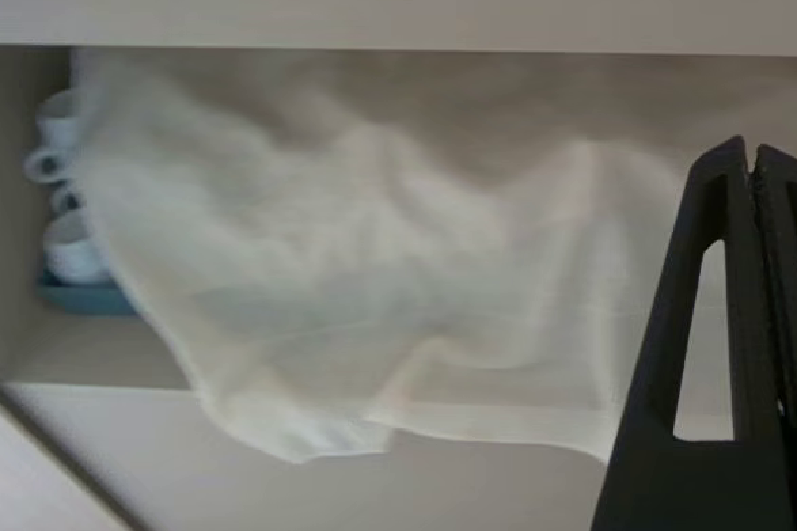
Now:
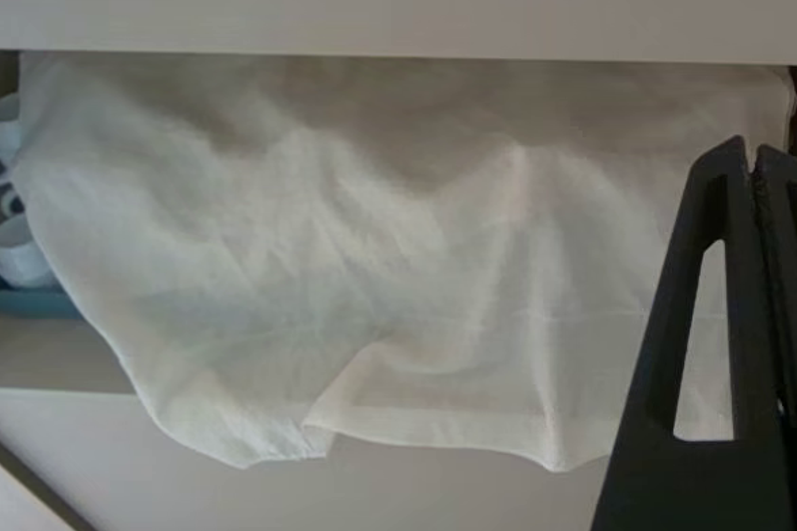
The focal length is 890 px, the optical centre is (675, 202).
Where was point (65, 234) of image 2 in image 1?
[123, 229]
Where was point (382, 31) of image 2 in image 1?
[470, 25]
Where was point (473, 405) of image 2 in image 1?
[532, 400]
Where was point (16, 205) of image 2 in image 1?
[70, 202]
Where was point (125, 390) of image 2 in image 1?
[182, 386]
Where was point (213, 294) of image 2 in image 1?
[271, 289]
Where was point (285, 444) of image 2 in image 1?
[343, 440]
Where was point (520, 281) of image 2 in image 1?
[582, 276]
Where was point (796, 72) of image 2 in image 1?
out of view
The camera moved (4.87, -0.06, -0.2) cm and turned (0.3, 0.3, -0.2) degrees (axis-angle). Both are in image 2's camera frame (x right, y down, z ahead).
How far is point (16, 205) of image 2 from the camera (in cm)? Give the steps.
In image 1: (70, 202)
Lens distortion: small
With the camera's turn undone = (70, 202) rotated by (-0.3, -0.3, 0.2) degrees = (63, 205)
Disparity in x = 63 − 16 = 47 px
Pixels from centre = 63 − 675 = -612 px
Depth = (focal length × move right − pixels from centre × move ahead) / disparity = (890 × 4.87 − (-612) × (-0.2)) / 47 = (4334.3 − 122.4) / 47 = 4211.9 / 47 = 89.6 cm
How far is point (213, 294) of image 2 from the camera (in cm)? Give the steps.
In image 1: (271, 289)
Lens distortion: small
With the camera's turn undone = (271, 289) rotated by (-0.3, -0.3, 0.2) degrees = (265, 292)
Disparity in x = 265 − 213 = 52 px
Pixels from centre = 265 − 675 = -410 px
Depth = (focal length × move right − pixels from centre × move ahead) / disparity = (890 × 4.87 − (-410) × (-0.2)) / 52 = (4334.3 − 82) / 52 = 4252.3 / 52 = 81.8 cm
